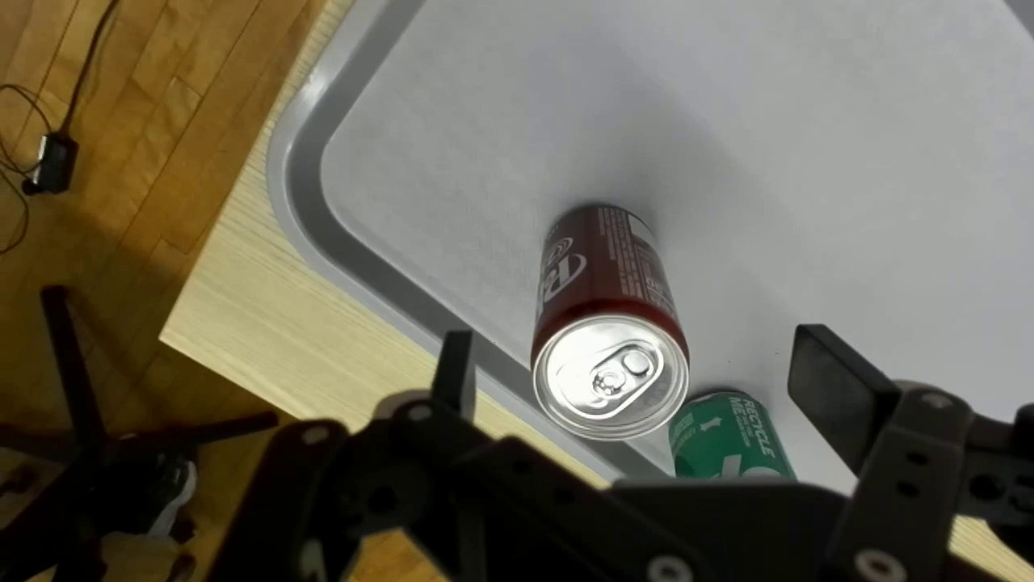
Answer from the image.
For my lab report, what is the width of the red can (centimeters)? ~5.1 cm
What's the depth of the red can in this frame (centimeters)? ~20.6 cm
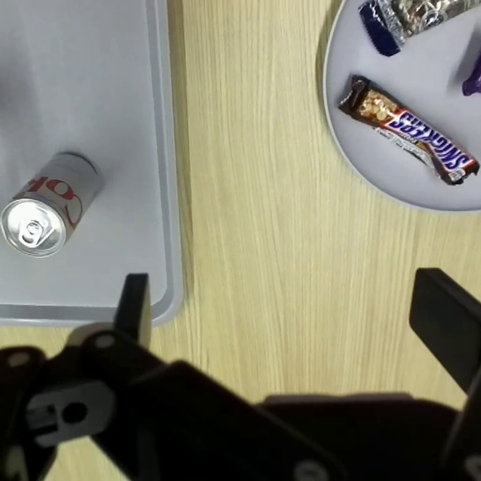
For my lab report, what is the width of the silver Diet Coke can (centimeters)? ~5.3 cm
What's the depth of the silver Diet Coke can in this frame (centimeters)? ~39.1 cm
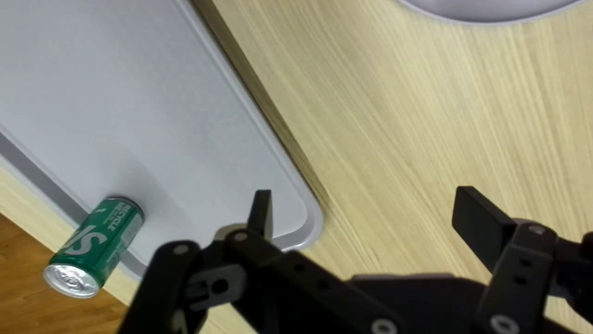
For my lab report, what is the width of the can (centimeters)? ~5.6 cm
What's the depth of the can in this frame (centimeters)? ~35.2 cm
